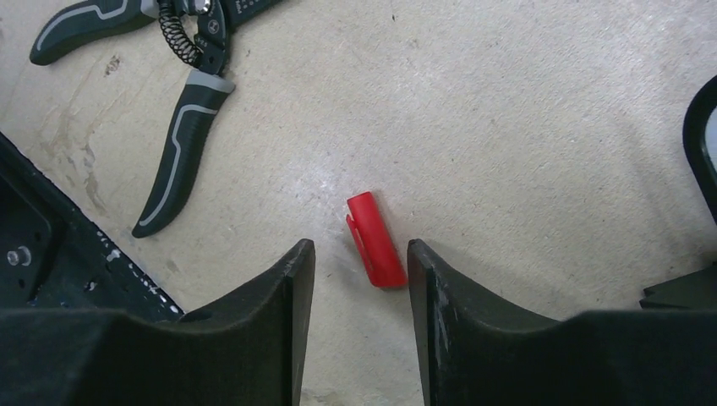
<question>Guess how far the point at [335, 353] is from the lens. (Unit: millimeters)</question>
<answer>approx. 177 mm</answer>
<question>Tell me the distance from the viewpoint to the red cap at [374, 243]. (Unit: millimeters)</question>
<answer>approx. 155 mm</answer>
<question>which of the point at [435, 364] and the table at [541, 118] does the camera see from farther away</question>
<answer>the table at [541, 118]</answer>
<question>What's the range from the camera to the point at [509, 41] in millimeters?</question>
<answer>approx. 132 mm</answer>
